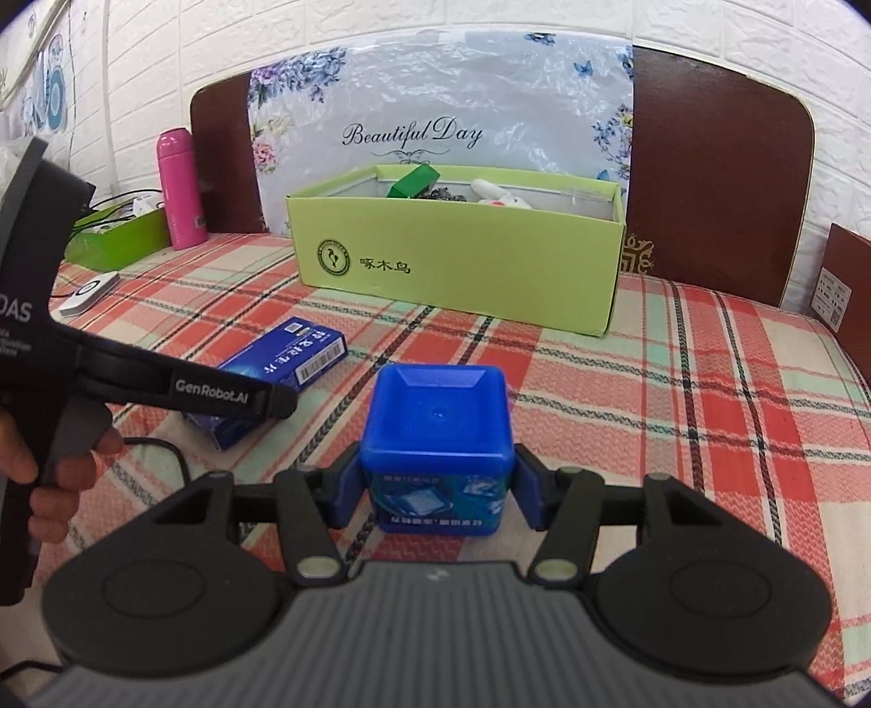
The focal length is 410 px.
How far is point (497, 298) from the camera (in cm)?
29.8
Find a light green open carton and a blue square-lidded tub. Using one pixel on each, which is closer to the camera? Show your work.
Light green open carton: at (463, 273), depth ≈ 29.7 cm
Blue square-lidded tub: at (441, 431), depth ≈ 11.8 cm
Comparison: 11.8 < 29.7
Closer: blue square-lidded tub
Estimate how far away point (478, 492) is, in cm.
11.6
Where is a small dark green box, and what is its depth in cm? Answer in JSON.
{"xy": [414, 183], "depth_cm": 31.6}
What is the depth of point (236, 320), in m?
0.32
